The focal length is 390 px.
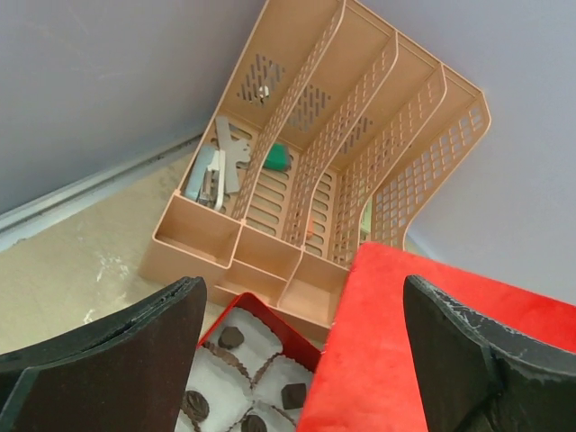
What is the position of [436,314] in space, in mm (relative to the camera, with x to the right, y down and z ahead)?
(41, 27, 103)

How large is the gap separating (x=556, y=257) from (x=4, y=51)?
0.763 m

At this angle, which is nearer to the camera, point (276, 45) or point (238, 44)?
point (276, 45)

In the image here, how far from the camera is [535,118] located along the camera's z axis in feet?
1.750

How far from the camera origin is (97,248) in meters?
0.453

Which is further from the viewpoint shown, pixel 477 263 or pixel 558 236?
pixel 477 263

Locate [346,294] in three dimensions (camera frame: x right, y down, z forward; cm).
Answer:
(4.7, 6.2, 30.2)

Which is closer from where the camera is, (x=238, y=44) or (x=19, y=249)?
(x=19, y=249)

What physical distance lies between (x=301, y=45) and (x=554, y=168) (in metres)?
0.419

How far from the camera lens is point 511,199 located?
0.609 meters

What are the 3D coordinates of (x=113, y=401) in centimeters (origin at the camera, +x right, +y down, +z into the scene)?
(-3.7, 4.0, 8.6)

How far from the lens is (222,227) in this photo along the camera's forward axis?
0.461 metres

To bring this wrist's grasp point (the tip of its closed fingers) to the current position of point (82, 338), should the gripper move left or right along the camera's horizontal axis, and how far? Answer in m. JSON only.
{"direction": "left", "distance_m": 0.051}

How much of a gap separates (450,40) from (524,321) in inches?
17.18

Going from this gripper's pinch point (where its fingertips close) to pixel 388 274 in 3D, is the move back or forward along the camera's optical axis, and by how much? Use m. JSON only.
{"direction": "forward", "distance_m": 0.160}

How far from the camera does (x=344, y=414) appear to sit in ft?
0.857

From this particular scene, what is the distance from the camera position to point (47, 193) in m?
0.489

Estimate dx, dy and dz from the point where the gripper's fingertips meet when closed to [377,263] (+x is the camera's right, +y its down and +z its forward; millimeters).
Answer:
(68, 12, 165)

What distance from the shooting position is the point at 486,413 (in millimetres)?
72

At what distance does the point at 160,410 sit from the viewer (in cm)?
11.0

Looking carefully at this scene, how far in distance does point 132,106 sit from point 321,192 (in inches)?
12.48

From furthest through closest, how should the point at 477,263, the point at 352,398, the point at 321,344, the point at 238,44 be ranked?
the point at 477,263, the point at 238,44, the point at 321,344, the point at 352,398

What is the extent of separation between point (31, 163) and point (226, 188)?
0.745 ft

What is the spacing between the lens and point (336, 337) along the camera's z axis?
28.6 cm

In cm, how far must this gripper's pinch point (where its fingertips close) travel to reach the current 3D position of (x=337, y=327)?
15.7

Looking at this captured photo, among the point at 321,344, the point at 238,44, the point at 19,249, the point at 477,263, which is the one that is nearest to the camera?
the point at 19,249

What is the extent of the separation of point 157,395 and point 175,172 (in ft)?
1.580
